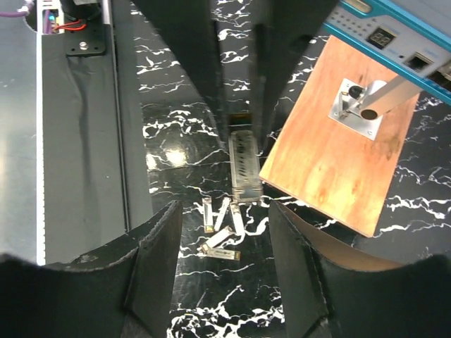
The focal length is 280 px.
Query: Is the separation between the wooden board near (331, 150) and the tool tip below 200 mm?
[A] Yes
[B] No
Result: B
